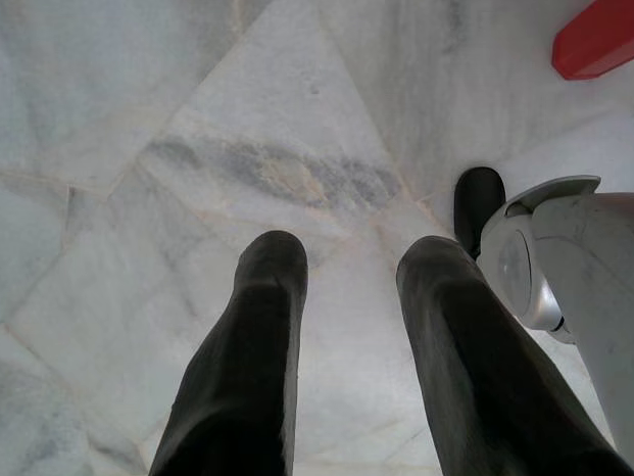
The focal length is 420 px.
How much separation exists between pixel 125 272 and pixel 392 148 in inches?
18.54

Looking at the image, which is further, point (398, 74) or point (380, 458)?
point (380, 458)

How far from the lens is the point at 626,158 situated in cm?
56.8

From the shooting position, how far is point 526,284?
0.263 m

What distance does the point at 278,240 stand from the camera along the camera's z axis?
0.094m

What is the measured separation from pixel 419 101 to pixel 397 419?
49.6 centimetres

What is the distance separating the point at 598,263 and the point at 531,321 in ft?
0.329

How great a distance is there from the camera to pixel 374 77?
1.937ft

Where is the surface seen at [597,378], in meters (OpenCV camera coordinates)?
(0.117, 0.059, 0.168)

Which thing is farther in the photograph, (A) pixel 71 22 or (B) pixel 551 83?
(A) pixel 71 22

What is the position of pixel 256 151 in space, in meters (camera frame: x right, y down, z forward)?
(-0.091, -0.130, 0.624)

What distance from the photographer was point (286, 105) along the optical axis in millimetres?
609

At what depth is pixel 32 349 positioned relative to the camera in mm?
713

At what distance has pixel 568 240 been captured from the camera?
0.204 meters

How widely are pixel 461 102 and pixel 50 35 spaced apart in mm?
628

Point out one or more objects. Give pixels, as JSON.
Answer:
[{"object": "stool", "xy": [599, 38]}]

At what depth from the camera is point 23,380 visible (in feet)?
2.371

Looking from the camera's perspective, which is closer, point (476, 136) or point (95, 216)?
point (476, 136)
